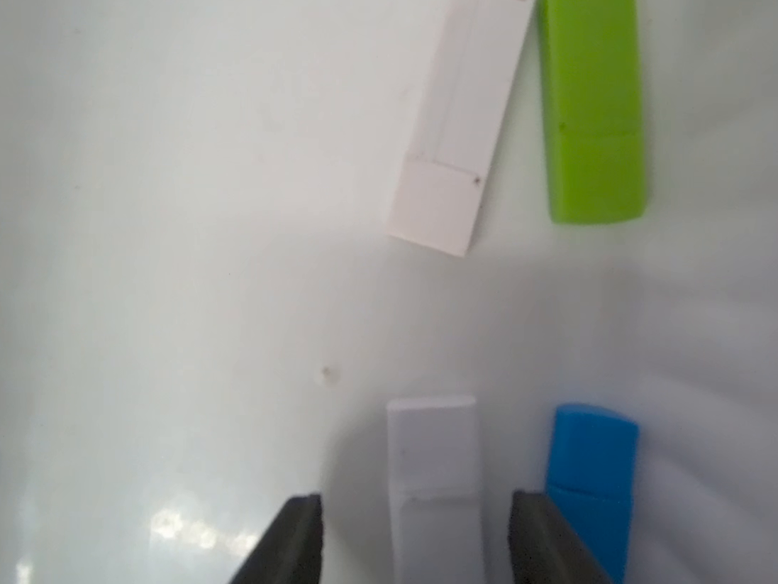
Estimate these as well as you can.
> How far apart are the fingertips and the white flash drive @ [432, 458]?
14mm
